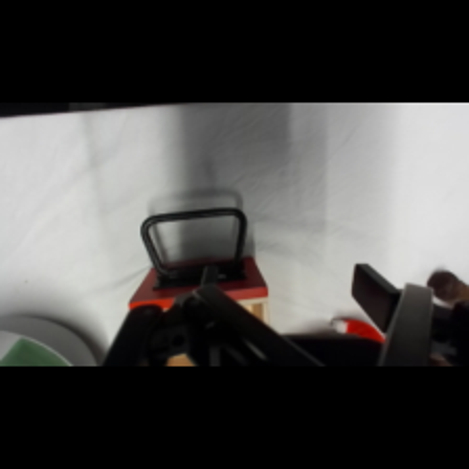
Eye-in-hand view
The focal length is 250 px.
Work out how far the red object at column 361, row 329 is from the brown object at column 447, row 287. It comes to 11.6 centimeters.
